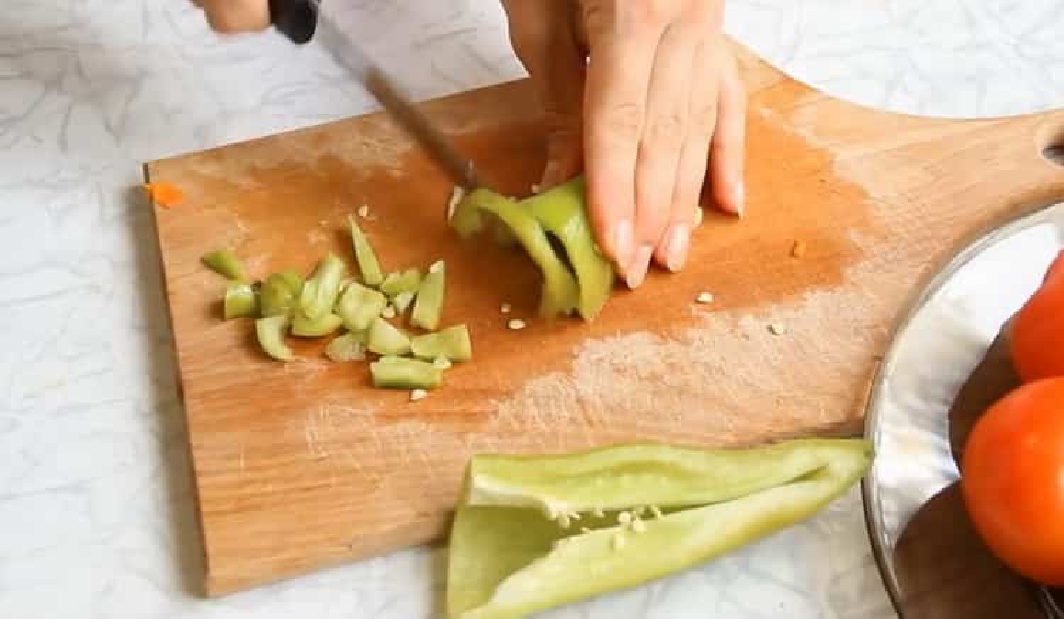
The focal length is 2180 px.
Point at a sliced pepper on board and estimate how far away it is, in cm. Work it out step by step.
Location: (575, 242)
Endpoints: (553, 188), (602, 307)
Span in pixels = √((602 - 553)² + (307 - 188)²) = 129 px
Real span ≈ 4.0 cm
Distance = focal length × real span / span in pixels = 2180 × 4.0 / 129 = 67.6 cm
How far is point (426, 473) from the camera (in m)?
0.645
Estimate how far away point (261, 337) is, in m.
0.669
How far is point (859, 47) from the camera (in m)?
0.800
